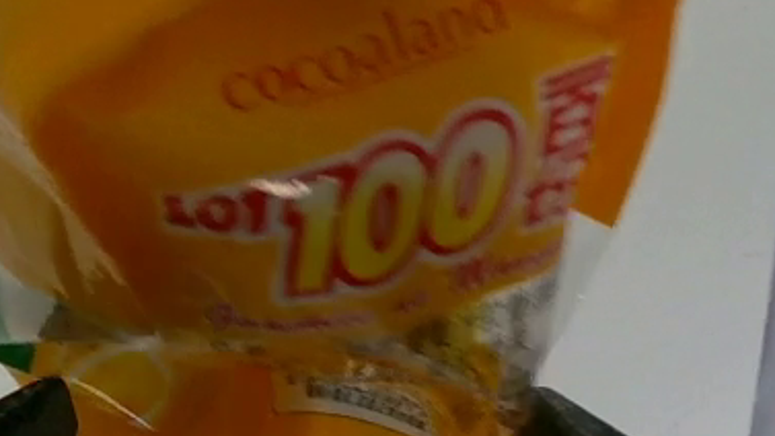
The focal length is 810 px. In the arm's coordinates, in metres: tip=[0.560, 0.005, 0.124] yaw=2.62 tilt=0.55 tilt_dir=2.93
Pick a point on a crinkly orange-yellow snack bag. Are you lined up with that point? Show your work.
Crinkly orange-yellow snack bag: at (257, 91)
Spot straight below the gripper: (288, 400)
Offset right in the picture ≈ -0.012 m
Offset up in the picture ≈ 0.073 m
Picture right, in the arm's axes = (cos(yaw), sin(yaw)) = (cos(2.62), sin(2.62)) = (-0.867, 0.498)
Picture up, in the arm's axes = (-sin(yaw), cos(yaw)) = (-0.498, -0.867)
Move = offset right × picture right + offset up × picture up = -0.012 × (-0.867, 0.498) + 0.073 × (-0.498, -0.867) = (-0.026, -0.069) m
Target = tip + move = (0.560, 0.005) + (-0.026, -0.069) = (0.534, -0.064) m
Distance to move = √((-0.026)² + (-0.069)²) = 0.074 m
Lined up (within 0.02 m)? 0.074 ≥ 0.02, so no
